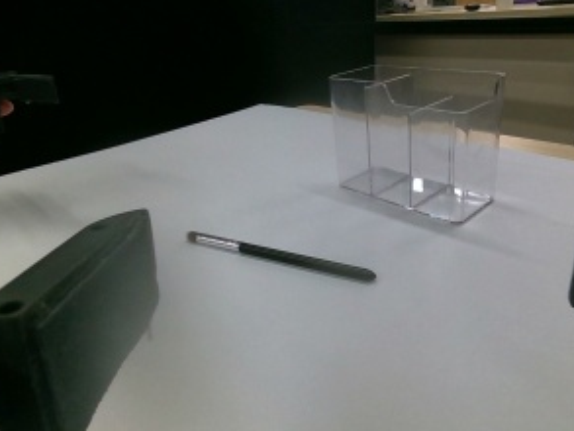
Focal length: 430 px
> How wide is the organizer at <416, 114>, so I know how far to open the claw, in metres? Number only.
0.131
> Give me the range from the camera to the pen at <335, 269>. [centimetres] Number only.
27.0
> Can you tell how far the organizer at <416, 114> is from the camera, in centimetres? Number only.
29.8
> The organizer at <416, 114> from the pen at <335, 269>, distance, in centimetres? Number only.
12.1
